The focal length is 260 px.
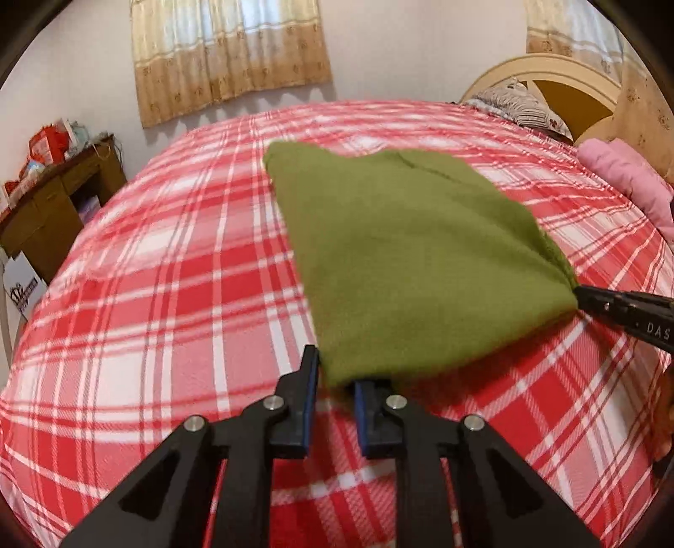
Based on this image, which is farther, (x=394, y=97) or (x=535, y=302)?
(x=394, y=97)

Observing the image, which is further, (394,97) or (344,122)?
(394,97)

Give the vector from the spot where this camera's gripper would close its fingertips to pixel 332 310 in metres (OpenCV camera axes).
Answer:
(0.002, -0.024, -0.008)

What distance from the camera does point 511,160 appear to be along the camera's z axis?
0.41 metres

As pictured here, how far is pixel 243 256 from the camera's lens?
0.21 m

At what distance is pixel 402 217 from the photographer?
0.13 metres

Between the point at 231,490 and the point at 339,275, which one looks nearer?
the point at 231,490

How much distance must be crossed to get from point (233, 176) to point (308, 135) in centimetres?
25.2

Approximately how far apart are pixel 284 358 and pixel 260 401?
6.9 cm

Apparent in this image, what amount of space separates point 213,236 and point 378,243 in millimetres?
183

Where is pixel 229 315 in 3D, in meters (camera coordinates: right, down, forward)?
(-0.069, 0.020, 0.170)

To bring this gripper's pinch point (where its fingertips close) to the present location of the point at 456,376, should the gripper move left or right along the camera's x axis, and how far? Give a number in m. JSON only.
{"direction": "right", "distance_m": 0.073}

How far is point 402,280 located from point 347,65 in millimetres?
2103

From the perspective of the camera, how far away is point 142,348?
14.9 centimetres

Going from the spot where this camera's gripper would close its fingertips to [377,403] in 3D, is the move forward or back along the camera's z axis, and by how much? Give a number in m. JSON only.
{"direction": "back", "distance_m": 0.049}

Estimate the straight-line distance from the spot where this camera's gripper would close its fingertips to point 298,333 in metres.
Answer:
0.03

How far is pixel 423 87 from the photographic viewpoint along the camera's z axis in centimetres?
158.3

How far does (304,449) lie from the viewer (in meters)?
0.07

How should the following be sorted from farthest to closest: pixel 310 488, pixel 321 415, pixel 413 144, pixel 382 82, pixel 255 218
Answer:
pixel 382 82, pixel 413 144, pixel 255 218, pixel 321 415, pixel 310 488

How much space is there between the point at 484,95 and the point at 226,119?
1749mm

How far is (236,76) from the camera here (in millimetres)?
1257

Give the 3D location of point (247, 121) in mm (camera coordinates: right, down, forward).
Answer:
(-302, -616, 783)

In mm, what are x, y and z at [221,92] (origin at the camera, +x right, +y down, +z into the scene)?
(-746, -1358, 1305)

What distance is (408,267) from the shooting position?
0.384 ft

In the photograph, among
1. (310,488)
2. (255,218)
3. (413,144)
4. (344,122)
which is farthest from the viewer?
(344,122)

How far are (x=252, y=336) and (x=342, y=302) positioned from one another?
7.1 centimetres

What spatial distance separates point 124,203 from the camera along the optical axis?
367 millimetres
